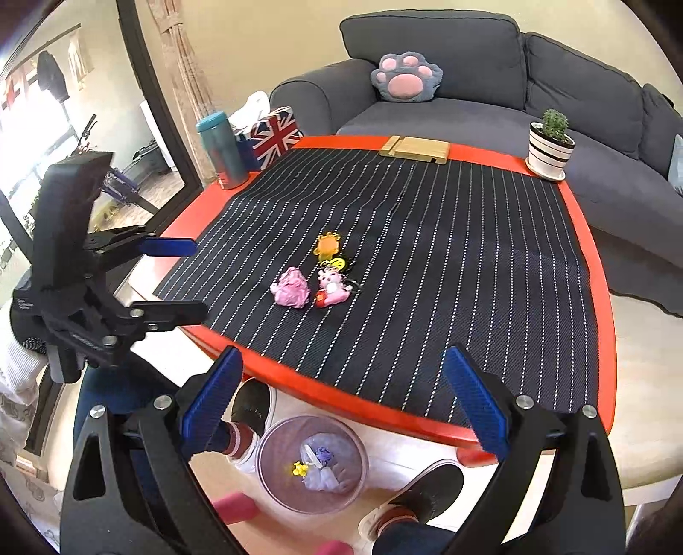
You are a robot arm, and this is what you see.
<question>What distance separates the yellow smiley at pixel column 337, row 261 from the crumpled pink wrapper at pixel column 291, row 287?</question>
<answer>0.066 meters</answer>
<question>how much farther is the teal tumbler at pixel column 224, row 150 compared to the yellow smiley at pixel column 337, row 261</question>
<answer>0.134 meters</answer>
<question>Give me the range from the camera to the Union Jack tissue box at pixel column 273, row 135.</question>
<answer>0.506 meters</answer>
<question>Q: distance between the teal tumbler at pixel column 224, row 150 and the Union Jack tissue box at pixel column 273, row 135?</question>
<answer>0.128 meters</answer>
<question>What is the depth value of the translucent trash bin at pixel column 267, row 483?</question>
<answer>0.367 meters</answer>
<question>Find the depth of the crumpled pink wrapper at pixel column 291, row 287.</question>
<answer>0.254 meters</answer>
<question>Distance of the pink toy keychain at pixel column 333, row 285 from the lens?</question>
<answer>0.265 meters</answer>
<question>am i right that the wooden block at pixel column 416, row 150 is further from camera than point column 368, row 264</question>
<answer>yes</answer>
